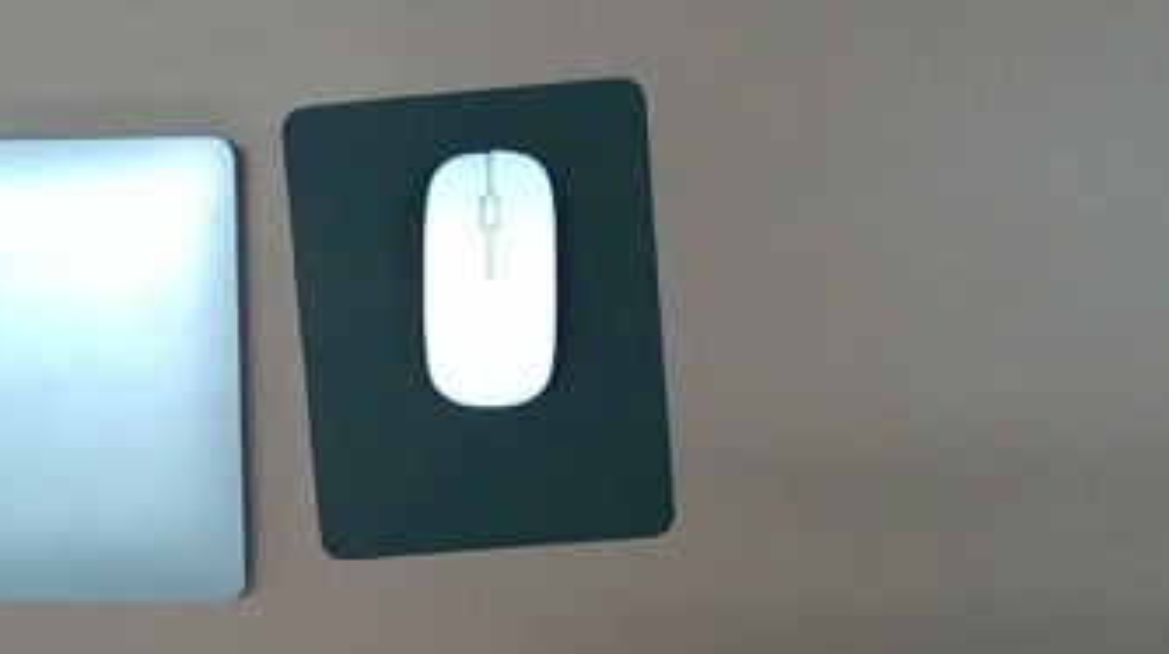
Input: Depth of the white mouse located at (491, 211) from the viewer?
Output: 23.6 inches from the camera.
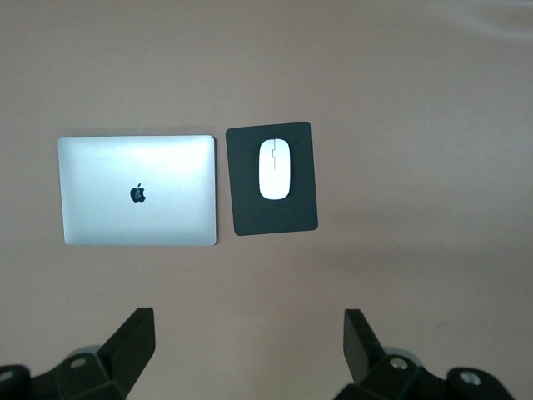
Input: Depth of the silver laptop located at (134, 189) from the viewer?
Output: 24.6 inches from the camera.
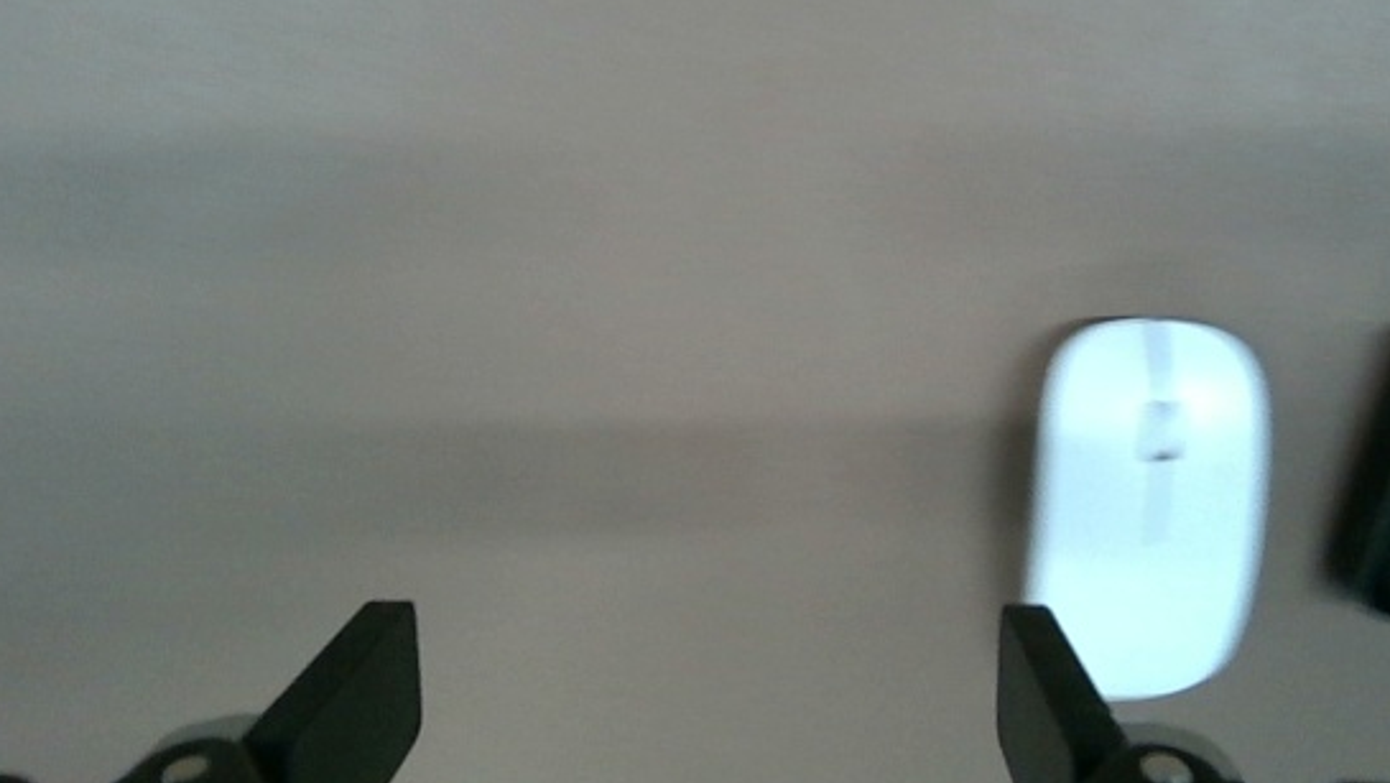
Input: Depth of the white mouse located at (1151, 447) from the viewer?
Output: 10.2 inches from the camera.
